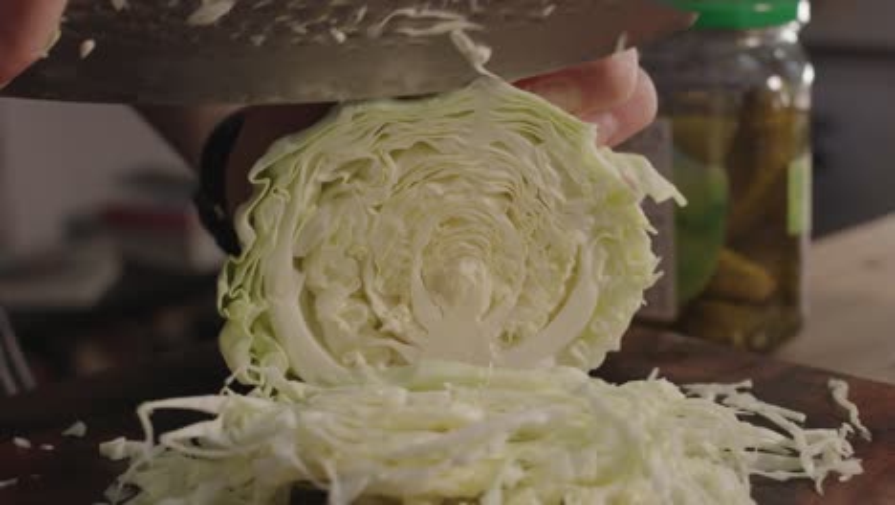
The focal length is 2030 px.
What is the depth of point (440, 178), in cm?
68.1
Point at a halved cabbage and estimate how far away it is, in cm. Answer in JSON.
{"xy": [438, 240], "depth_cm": 68.6}
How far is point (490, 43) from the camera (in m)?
0.674
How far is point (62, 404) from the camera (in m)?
0.734
